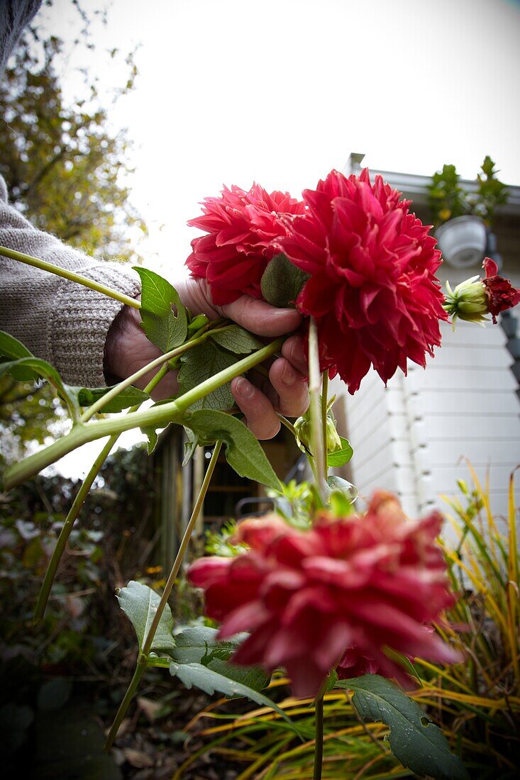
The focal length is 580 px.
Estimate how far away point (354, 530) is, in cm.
24.3
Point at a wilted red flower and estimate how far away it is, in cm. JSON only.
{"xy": [331, 593], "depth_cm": 23.5}
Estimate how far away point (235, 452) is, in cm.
38.8
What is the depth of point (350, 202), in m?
0.40
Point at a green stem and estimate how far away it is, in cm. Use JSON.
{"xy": [163, 598], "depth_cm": 44.4}
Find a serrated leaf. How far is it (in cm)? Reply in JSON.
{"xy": [221, 686], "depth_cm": 43.9}
